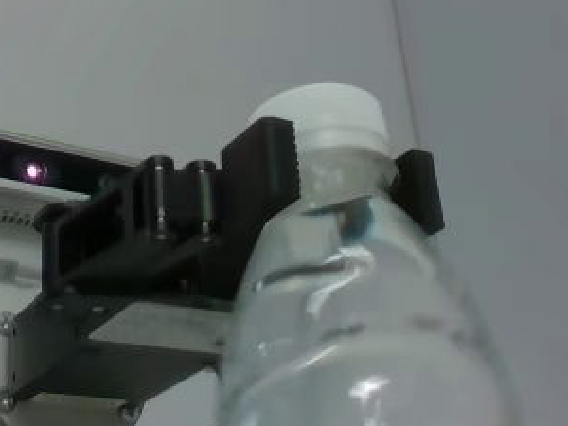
closest between point (231, 224) and point (186, 141): point (231, 224)
point (150, 177) camera range (centimetres): 24.0
distance camera to point (220, 76) (centimetres): 82.3
point (195, 133) camera range (centimetres): 81.8
true distance point (434, 93) to point (220, 76) (centimetres): 15.5
lens-to-point (538, 394) distance (centimetres): 80.2
distance camera to point (434, 93) (centimetres): 83.8
